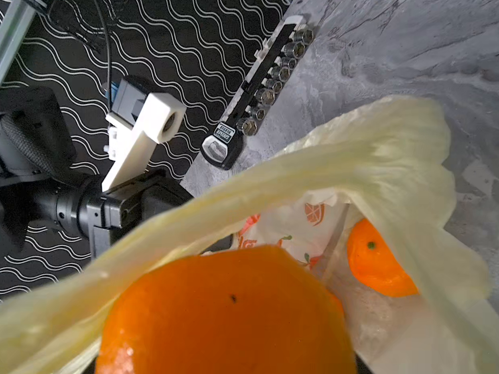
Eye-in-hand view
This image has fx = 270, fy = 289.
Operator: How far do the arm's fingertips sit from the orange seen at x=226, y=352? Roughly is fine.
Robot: 40 millimeters
